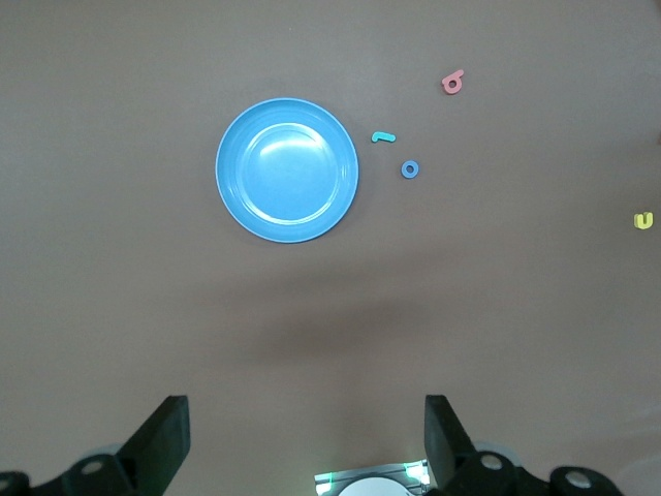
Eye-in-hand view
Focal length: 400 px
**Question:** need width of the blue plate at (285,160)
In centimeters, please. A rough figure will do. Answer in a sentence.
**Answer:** Width-wise, the blue plate at (285,160) comes in at 20 cm.

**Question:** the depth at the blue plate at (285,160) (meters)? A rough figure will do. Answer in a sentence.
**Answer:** The blue plate at (285,160) has a depth from the camera of 0.57 m.

